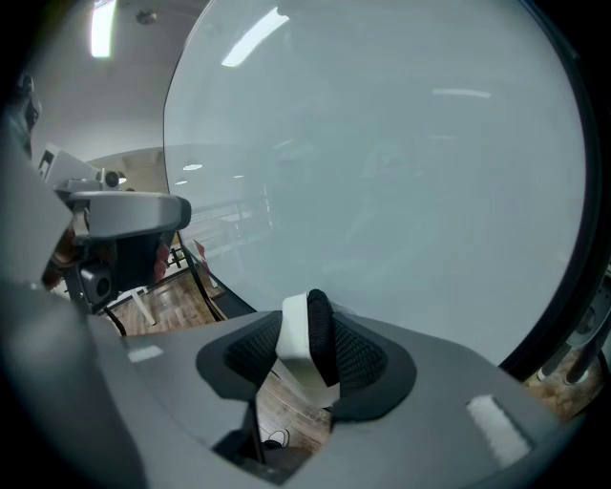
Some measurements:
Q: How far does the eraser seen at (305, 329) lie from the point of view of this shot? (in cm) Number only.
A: 9.6
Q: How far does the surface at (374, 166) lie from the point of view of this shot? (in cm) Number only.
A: 7.5
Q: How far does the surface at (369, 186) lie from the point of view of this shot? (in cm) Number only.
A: 8.1
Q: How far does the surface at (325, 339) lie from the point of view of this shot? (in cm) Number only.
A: 8.9
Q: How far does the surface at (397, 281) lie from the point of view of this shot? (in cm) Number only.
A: 8.8
